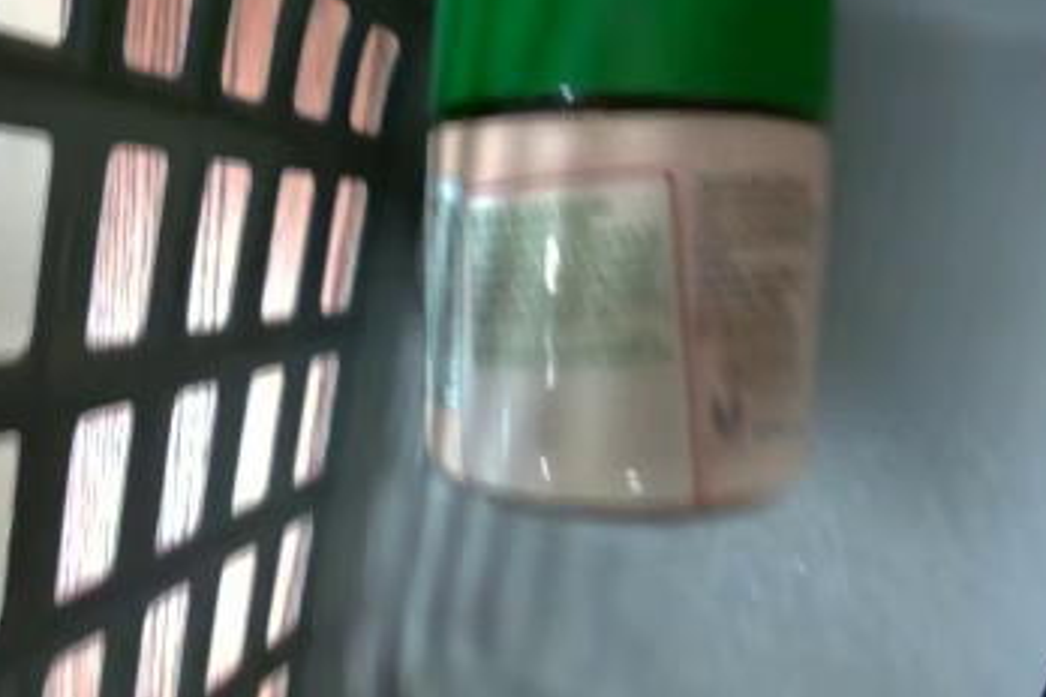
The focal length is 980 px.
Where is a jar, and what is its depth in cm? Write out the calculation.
Location: (632, 46)
Opposite edges: (428, 218), (825, 226)
Size in the image = √((825 - 428)² + (226 - 218)²) = 397 px
Actual size ≈ 6.2 cm
Distance from the camera = focal length · actual size / size in the image = 980 · 6.2 / 397 = 15.3 cm
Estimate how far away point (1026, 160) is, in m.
0.188
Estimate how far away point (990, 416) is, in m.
0.197
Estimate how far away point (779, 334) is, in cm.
14.8
